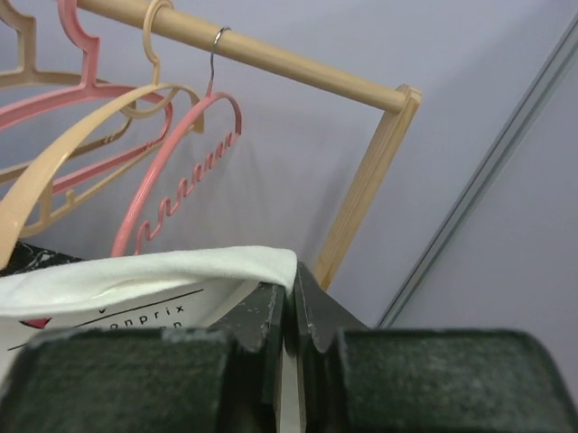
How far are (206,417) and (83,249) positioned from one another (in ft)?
2.916

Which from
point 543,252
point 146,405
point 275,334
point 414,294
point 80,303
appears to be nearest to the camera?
point 146,405

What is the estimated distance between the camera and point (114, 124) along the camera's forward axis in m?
0.655

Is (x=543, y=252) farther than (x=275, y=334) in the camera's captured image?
Yes

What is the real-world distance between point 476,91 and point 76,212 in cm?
82.4

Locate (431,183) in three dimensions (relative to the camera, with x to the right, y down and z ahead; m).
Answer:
(0.282, -0.075, 0.717)

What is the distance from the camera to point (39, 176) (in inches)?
10.17

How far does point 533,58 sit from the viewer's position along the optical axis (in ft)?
1.984

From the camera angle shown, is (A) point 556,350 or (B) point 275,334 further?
(A) point 556,350

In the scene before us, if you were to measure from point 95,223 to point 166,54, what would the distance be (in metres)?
0.390

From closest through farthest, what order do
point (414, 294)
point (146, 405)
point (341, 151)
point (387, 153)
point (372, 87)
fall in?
point (146, 405) → point (372, 87) → point (387, 153) → point (341, 151) → point (414, 294)

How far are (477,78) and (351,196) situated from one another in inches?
12.85

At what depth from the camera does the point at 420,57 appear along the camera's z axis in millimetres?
604

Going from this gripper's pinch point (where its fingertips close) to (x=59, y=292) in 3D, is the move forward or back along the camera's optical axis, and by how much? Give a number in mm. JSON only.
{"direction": "back", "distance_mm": 22}

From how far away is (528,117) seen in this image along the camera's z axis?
625 mm

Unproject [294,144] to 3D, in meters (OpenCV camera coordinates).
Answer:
(0.004, -0.144, 0.676)

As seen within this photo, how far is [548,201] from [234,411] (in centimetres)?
65.2

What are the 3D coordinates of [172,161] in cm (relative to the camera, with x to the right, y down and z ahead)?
(-23.3, -11.4, 68.9)

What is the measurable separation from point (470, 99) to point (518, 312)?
0.375m

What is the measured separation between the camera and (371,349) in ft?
0.107

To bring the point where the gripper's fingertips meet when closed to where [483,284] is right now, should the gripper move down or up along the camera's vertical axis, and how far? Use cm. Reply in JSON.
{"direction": "down", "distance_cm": 9.5}

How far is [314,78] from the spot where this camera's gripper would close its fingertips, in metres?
0.324

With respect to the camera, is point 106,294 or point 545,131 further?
point 545,131

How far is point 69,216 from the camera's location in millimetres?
744

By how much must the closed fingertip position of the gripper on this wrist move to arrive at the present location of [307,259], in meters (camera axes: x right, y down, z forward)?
(0.036, 0.069, 0.656)

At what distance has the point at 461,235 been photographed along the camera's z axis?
2.356ft

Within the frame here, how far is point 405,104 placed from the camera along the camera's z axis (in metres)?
0.457
